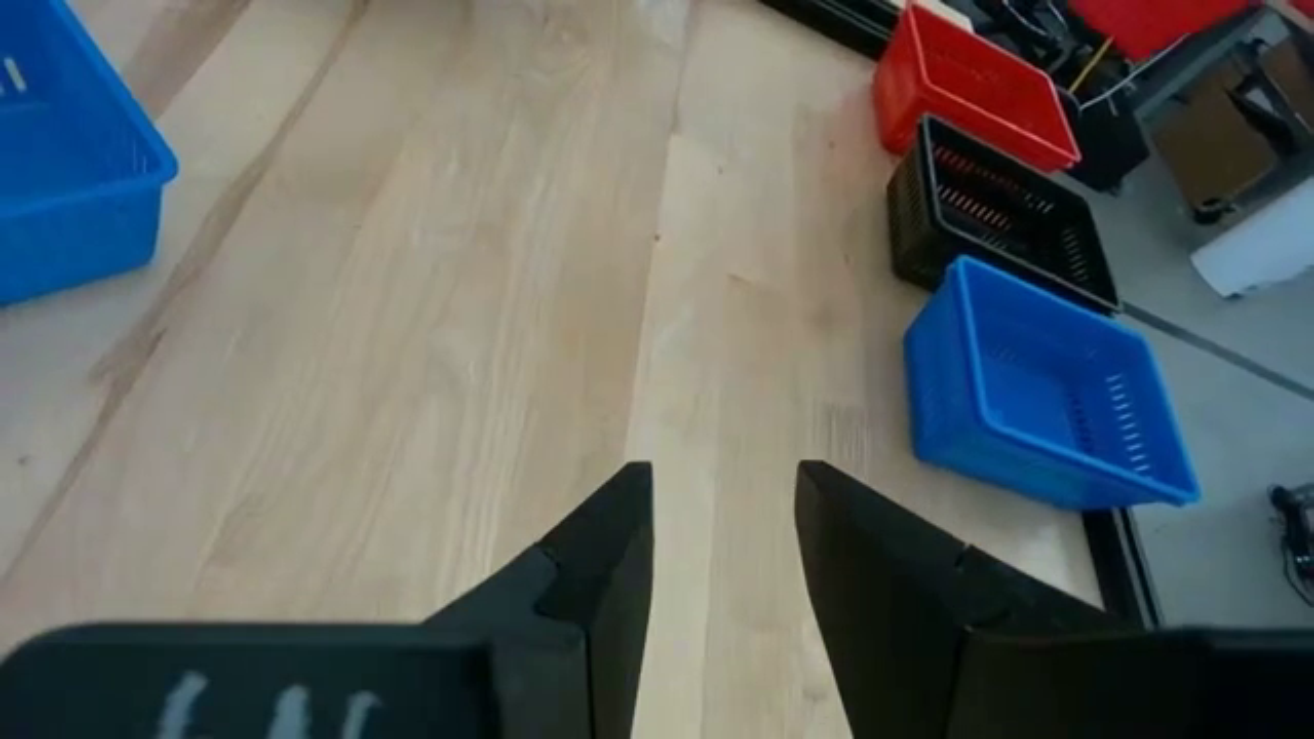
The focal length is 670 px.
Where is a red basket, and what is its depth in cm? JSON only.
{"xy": [947, 64], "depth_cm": 55.1}
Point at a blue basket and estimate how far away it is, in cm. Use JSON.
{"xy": [1037, 399], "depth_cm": 42.9}
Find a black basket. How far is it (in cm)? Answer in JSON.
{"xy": [978, 206], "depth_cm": 49.9}
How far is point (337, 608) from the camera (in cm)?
22.7
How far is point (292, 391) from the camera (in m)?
0.254
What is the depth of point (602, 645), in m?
0.063
